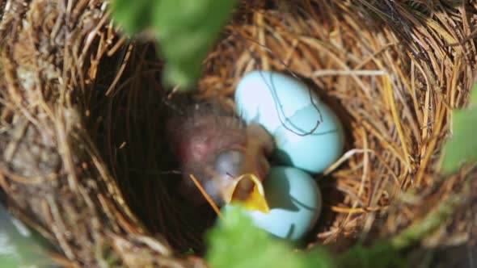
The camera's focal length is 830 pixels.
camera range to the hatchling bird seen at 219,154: 7 inches.
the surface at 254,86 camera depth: 7 inches.
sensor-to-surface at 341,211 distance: 7 inches.
